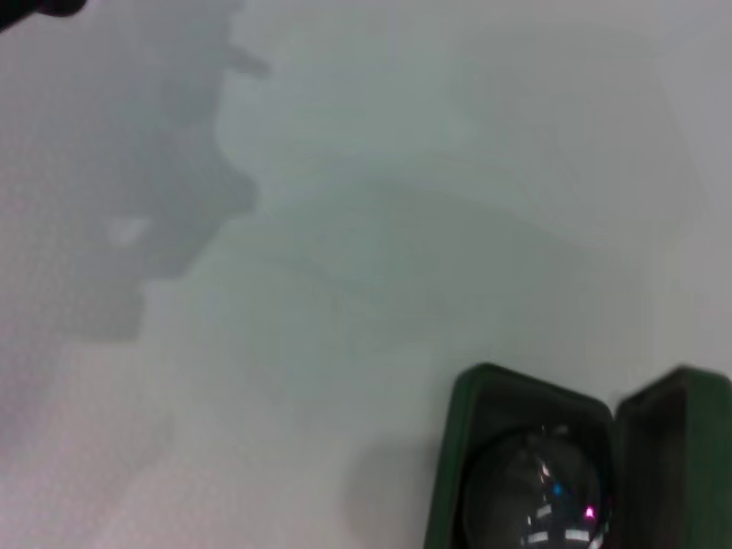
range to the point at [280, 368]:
10 in
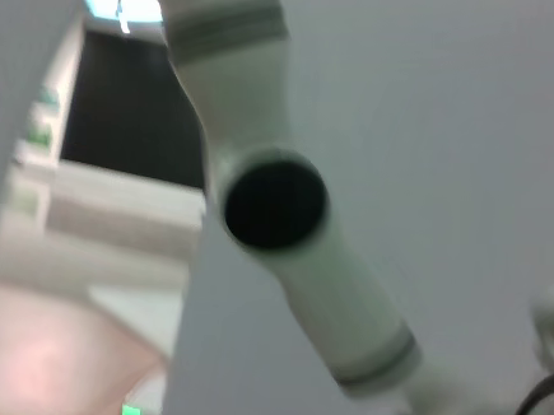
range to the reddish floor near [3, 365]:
73 in
